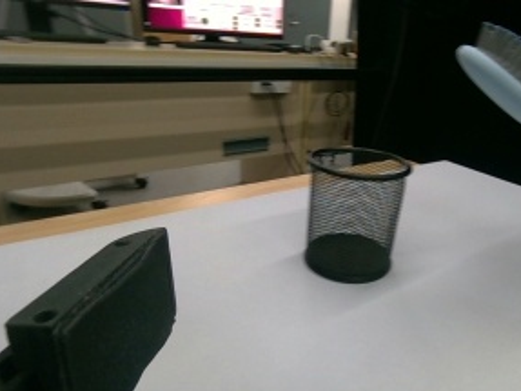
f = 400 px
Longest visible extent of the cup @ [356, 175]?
12.6 cm

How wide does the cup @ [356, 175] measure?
7.6 cm

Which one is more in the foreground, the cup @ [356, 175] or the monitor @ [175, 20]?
the cup

